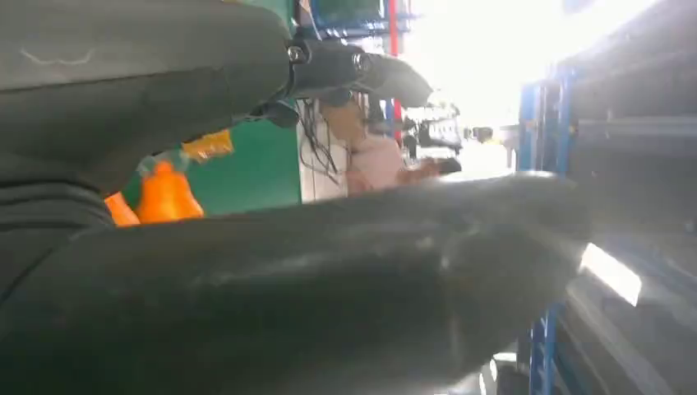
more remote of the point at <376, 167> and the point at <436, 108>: the point at <436, 108>
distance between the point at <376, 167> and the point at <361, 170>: 7 centimeters
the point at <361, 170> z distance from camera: 171 centimeters
